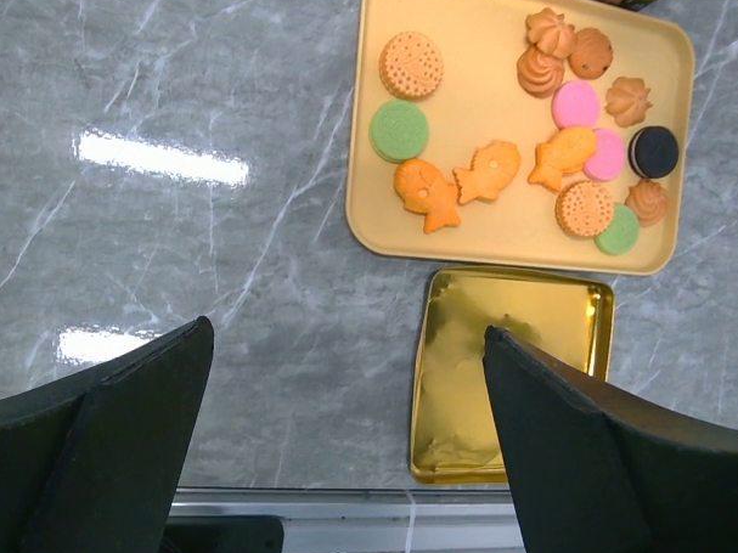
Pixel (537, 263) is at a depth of 0.399 m.
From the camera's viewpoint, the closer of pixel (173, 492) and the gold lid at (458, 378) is pixel (173, 492).
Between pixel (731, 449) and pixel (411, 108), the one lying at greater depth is pixel (411, 108).
